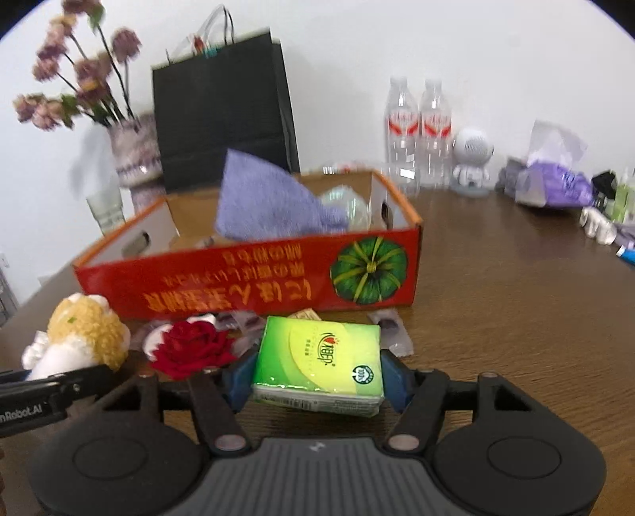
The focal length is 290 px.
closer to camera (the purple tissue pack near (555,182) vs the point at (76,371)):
the point at (76,371)
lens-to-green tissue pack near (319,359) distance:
0.124 metres
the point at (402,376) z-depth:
0.100 metres
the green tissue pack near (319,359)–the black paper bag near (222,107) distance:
0.485 metres
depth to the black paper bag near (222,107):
0.426 metres
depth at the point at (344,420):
0.160 metres
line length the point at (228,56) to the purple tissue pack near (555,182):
0.594 metres
